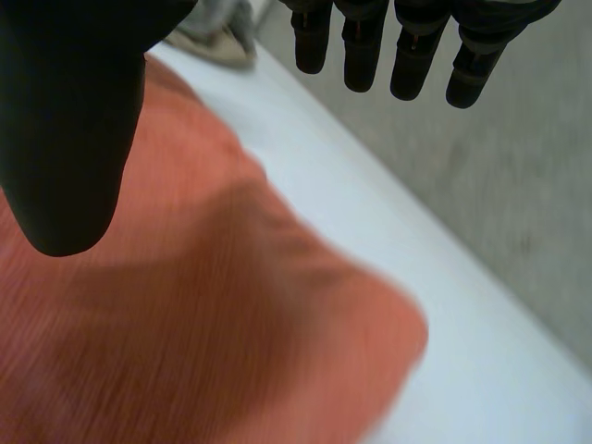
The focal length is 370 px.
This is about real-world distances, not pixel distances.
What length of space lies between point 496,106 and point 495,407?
48.8 cm

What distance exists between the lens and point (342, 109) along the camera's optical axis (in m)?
0.774

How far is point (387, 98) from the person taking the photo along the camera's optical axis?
2.339ft

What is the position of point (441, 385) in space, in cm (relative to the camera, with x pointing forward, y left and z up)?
(26.5, -10.9, -12.2)

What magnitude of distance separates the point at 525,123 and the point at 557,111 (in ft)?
0.139

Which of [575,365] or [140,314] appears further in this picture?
[575,365]

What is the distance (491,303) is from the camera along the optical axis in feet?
1.615

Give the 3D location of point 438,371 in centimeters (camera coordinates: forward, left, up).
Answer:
(27.7, -11.2, -11.6)

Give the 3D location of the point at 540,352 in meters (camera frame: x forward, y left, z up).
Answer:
(0.472, -0.324, -0.175)

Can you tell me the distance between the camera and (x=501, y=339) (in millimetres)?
414

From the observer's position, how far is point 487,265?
0.607 m

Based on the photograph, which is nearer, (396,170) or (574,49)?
(574,49)

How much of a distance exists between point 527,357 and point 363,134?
0.482m

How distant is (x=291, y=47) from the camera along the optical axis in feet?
2.806

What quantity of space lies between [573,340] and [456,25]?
543 mm

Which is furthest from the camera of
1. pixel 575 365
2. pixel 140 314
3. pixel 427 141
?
pixel 427 141

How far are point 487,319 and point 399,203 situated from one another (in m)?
0.212

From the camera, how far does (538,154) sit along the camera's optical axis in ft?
1.842

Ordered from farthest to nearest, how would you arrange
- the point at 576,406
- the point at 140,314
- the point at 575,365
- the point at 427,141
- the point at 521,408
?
the point at 427,141
the point at 575,365
the point at 576,406
the point at 521,408
the point at 140,314

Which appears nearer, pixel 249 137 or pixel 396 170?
pixel 249 137

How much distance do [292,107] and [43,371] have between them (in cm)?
54.0

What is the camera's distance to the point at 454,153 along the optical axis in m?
0.638

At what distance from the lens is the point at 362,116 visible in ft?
2.447
